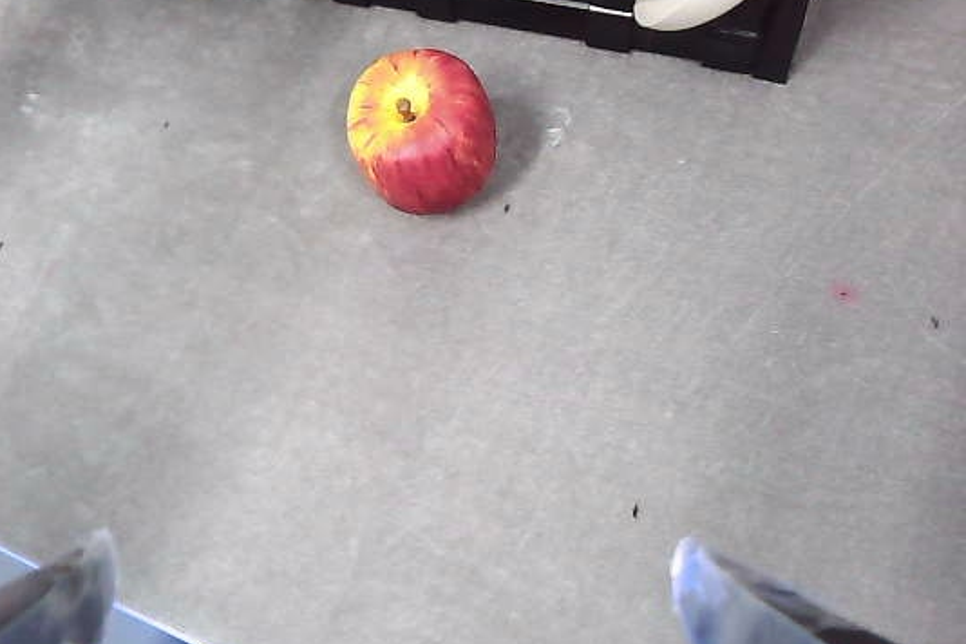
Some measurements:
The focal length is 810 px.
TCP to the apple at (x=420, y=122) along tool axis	277mm.
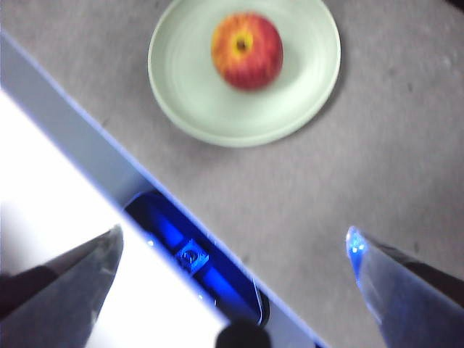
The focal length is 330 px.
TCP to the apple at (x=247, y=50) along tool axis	204mm.
